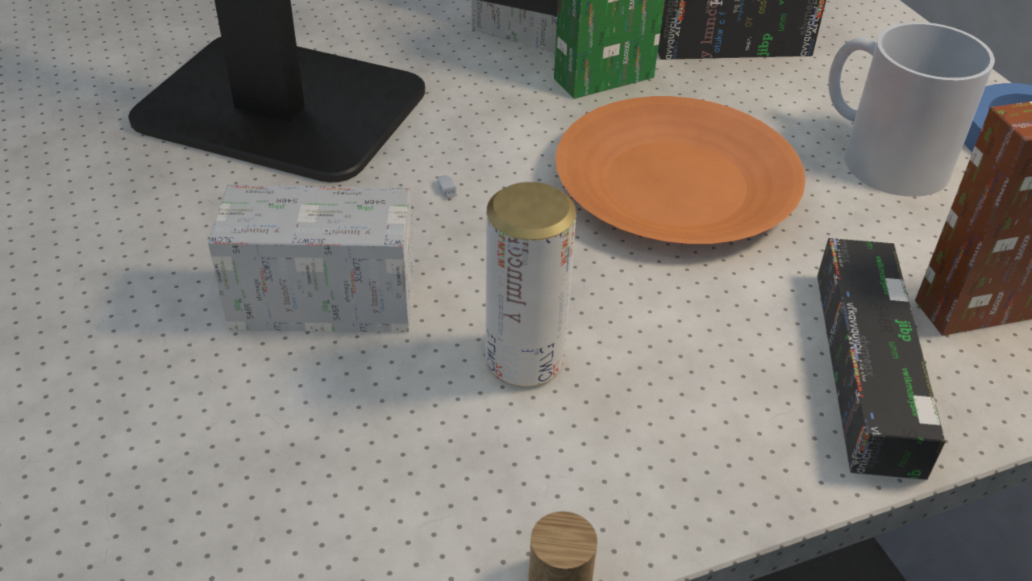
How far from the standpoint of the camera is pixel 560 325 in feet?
2.17

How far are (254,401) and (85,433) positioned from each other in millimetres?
104

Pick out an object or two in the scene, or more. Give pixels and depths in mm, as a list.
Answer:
- plug [447,186]: 835 mm
- cylinder [562,548]: 555 mm

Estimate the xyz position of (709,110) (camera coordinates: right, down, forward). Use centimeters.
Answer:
(16.7, -15.5, 90.3)

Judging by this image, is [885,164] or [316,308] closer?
[316,308]

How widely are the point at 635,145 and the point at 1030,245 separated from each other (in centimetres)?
32.3

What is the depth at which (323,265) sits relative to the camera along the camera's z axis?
68.1cm

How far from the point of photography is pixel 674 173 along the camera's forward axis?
0.86 metres

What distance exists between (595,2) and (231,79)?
12.39 inches

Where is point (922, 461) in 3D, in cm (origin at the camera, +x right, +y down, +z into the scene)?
(24.5, 10.3, 63.0)

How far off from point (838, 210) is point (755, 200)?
68mm

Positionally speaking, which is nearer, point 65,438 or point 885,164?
point 65,438

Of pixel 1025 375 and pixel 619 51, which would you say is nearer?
pixel 1025 375

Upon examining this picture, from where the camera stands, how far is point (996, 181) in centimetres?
65.3

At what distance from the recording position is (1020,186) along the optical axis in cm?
64.8

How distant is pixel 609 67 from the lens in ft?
3.09

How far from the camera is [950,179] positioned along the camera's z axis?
87.0 centimetres

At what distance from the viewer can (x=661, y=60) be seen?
1.00 m
